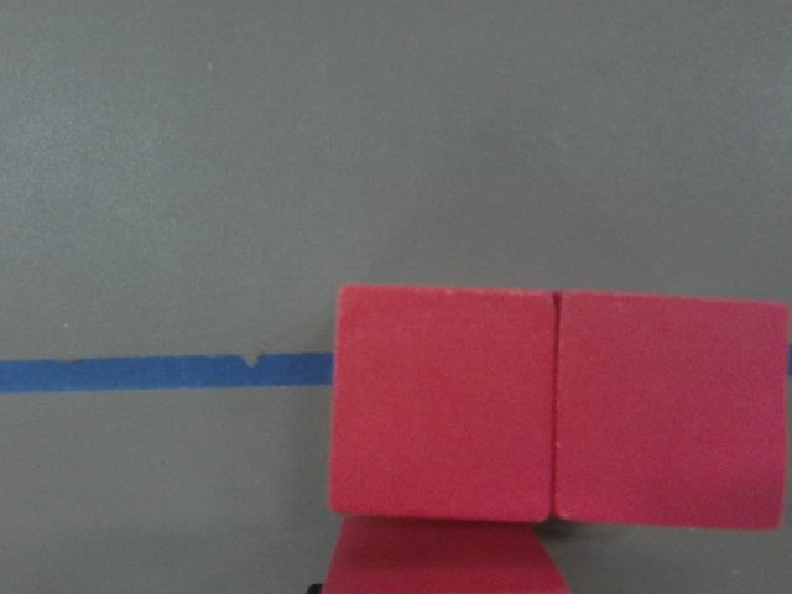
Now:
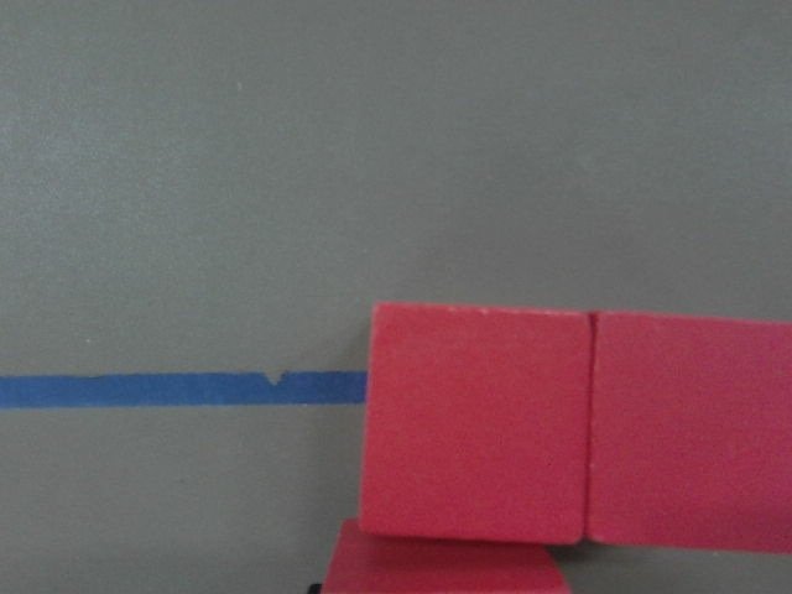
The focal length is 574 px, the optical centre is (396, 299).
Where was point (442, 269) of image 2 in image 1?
[416, 249]
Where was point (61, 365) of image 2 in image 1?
[40, 350]
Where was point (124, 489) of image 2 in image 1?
[106, 470]
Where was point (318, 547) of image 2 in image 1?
[297, 523]
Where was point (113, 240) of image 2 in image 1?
[87, 225]
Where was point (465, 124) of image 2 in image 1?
[438, 103]
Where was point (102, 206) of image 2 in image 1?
[75, 190]
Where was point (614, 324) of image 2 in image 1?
[577, 304]
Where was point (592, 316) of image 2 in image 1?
[555, 295]
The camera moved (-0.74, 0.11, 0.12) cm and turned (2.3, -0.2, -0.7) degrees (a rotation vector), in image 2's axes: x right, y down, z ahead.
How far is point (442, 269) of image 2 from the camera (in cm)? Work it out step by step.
Match in image 1: (416, 249)
Lens distortion: small
With the camera's turn undone = (416, 249) rotated by (-2.3, 0.2, 0.7) degrees = (418, 272)
Parallax in x = 418 - 442 = -24 px
Pixels from centre = 418 - 396 = 22 px
Depth = (focal length × move right - pixels from centre × move ahead) / parallax = (574 × (-0.74) - 22 × 0.12) / (-24) = (-424.76 - 2.64) / (-24) = -427.4 / (-24) = 17.8 cm
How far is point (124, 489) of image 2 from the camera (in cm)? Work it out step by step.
Match in image 1: (106, 470)
Lens distortion: small
With the camera's turn undone = (106, 470) rotated by (-2.3, 0.2, 0.7) degrees = (103, 491)
Parallax in x = 103 - 124 = -21 px
Pixels from centre = 103 - 396 = -293 px
Depth = (focal length × move right - pixels from centre × move ahead) / parallax = (574 × (-0.74) - (-293) × 0.12) / (-21) = (-424.76 - (-35.16)) / (-21) = -389.6 / (-21) = 18.6 cm
